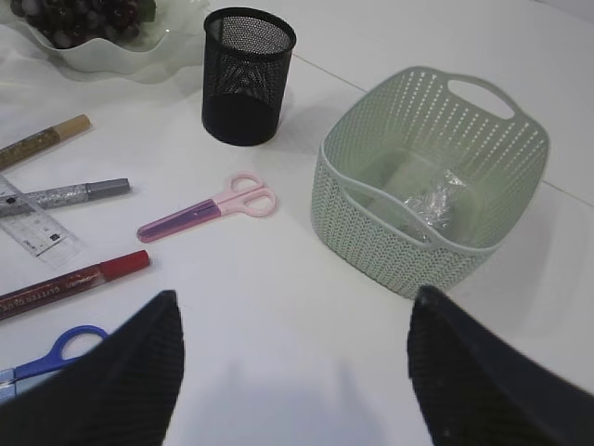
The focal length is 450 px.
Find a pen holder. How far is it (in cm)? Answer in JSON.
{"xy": [246, 74], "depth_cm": 39.8}
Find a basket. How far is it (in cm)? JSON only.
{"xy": [372, 222], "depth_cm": 32.2}
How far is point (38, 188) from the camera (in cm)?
37.6
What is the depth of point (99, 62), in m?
0.465
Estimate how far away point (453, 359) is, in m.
0.092
